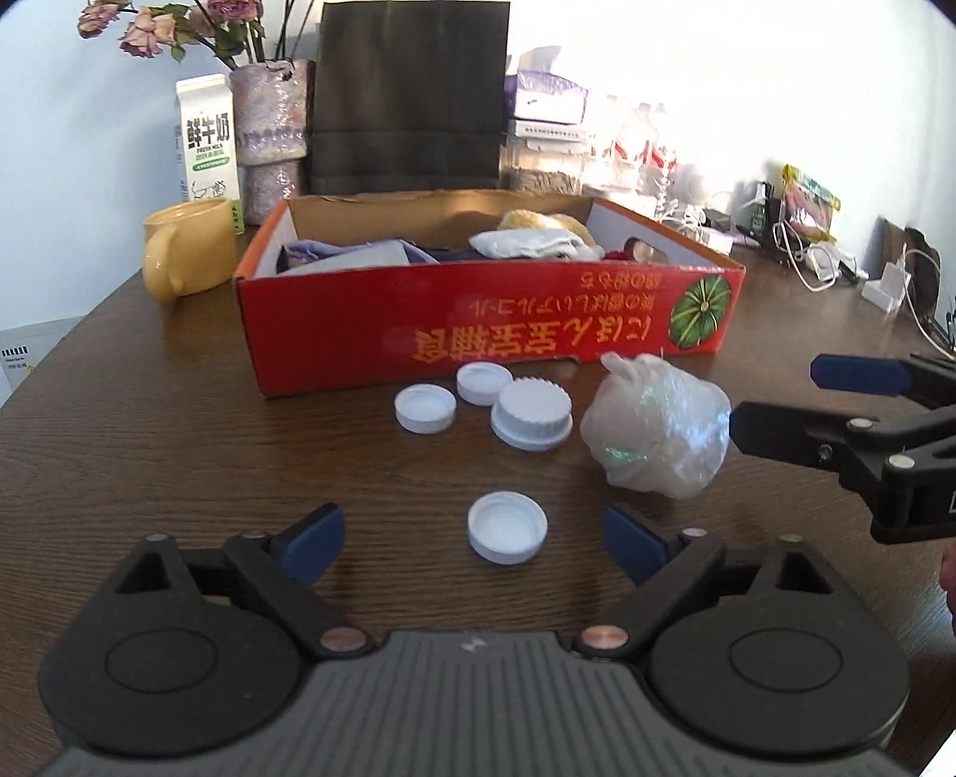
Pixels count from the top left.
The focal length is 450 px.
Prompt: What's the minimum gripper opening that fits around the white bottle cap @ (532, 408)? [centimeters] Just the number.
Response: 3.9

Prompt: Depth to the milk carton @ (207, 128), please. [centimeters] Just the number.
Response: 41.0

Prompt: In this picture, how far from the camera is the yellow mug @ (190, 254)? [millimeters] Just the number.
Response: 328

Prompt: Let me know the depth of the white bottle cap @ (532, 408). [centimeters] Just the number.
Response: 21.3

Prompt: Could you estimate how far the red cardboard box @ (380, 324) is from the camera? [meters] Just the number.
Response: 0.221

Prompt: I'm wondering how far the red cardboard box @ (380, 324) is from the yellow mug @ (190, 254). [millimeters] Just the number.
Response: 252

